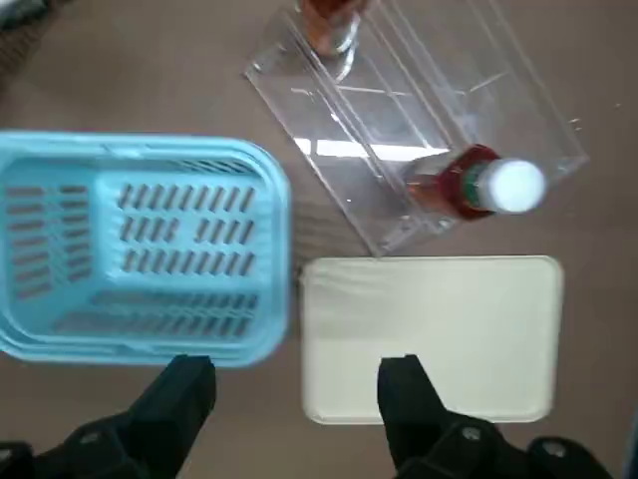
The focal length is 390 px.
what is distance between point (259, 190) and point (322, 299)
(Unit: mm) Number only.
184
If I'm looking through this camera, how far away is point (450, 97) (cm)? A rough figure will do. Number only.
53
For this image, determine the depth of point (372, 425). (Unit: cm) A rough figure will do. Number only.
61
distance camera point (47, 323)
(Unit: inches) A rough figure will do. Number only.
17
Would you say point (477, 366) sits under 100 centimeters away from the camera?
yes
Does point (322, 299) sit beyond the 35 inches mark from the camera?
no
